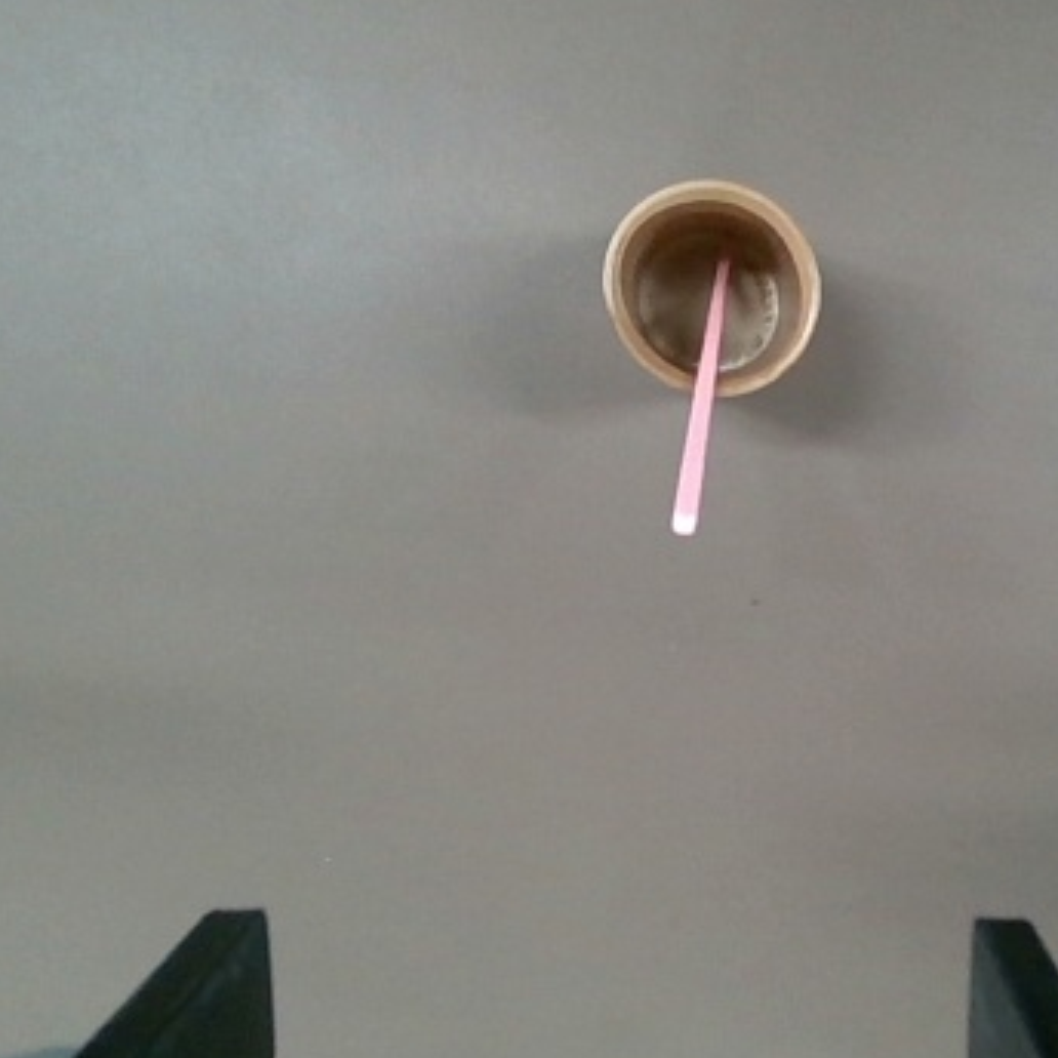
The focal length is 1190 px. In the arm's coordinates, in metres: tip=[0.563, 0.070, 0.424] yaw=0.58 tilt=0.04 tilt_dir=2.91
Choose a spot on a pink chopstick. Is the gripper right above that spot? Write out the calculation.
Pink chopstick: at (715, 321)
Going straight down, the gripper lands at: (706, 557)
Gap right in the picture ≈ 0.007 m
Gap up in the picture ≈ 0.110 m
Picture right, in the arm's axes = (cos(yaw), sin(yaw)) = (cos(0.58), sin(0.58)) = (0.836, 0.548)
Picture up, in the arm's axes = (-sin(yaw), cos(yaw)) = (-0.548, 0.836)
Move = gap right × picture right + gap up × picture up = 0.007 × (0.836, 0.548) + 0.110 × (-0.548, 0.836) = (-0.054, 0.096) m
Target = tip + move = (0.563, 0.070) + (-0.054, 0.096) = (0.509, 0.166) m
Distance to move = √((-0.054)² + 0.096²) = 0.110 m
Lined up (within 0.02 m)? 0.110 ≥ 0.02, so no
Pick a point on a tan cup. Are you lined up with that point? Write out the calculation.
Tan cup: at (748, 232)
Going straight down, the gripper lands at: (706, 557)
Gap right in the picture ≈ 0.021 m
Gap up in the picture ≈ 0.147 m
Picture right, in the arm's axes = (cos(yaw), sin(yaw)) = (cos(0.58), sin(0.58)) = (0.836, 0.548)
Picture up, in the arm's axes = (-sin(yaw), cos(yaw)) = (-0.548, 0.836)
Move = gap right × picture right + gap up × picture up = 0.021 × (0.836, 0.548) + 0.147 × (-0.548, 0.836) = (-0.063, 0.134) m
Target = tip + move = (0.563, 0.070) + (-0.063, 0.134) = (0.500, 0.204) m
Distance to move = √((-0.063)² + 0.134²) = 0.148 m
Lined up (within 0.02 m)? 0.148 ≥ 0.02, so no
